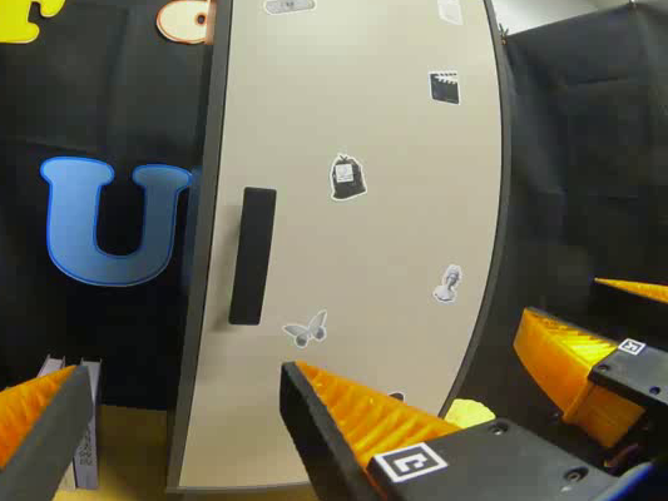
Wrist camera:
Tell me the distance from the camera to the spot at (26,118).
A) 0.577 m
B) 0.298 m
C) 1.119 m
A)
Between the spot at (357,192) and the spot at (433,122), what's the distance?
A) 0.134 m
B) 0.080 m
A)
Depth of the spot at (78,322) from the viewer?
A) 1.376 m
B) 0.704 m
B)
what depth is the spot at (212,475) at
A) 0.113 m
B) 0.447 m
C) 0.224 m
B)
